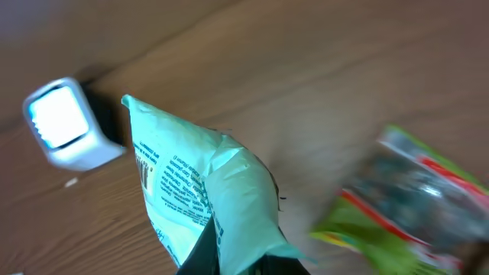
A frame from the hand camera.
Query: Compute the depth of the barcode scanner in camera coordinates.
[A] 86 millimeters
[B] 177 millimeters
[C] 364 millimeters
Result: [C]
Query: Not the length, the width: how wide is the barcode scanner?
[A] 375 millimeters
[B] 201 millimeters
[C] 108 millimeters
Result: [C]
